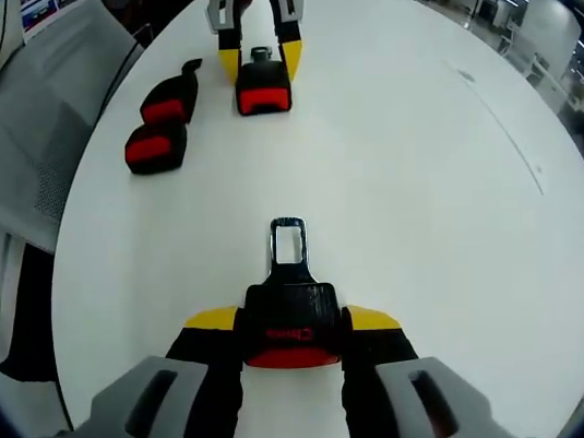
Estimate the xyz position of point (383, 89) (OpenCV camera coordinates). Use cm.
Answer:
(11.5, -15.8, 23.7)

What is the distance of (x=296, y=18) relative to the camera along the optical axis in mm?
167

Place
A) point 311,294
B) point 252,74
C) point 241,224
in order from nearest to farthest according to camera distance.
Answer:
point 311,294, point 241,224, point 252,74

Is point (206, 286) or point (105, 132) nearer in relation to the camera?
point (206, 286)

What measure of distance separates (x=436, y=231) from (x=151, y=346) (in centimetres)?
21.9

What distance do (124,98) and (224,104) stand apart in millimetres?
179

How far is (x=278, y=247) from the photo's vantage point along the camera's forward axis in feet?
0.49

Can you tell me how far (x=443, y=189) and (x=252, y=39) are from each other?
0.36 meters

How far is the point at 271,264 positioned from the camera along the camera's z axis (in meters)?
0.14

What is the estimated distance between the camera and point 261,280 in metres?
0.14

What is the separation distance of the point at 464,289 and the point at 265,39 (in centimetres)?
42.4

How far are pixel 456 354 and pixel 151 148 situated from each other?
27.7 cm

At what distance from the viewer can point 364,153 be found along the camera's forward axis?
186 mm

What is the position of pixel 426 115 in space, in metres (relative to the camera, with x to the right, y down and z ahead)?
(0.159, -0.120, 0.220)

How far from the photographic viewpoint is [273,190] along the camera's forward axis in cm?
16.8

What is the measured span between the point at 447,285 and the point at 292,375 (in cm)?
12.1

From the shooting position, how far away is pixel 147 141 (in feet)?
0.49

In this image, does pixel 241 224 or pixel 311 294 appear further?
pixel 241 224

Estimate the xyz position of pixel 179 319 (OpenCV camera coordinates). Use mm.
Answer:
(-70, 64, 125)

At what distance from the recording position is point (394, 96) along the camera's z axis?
0.23 meters

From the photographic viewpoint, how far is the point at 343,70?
0.25m

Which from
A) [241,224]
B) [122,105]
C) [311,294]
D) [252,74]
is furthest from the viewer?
[122,105]

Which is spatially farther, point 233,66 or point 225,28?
point 233,66
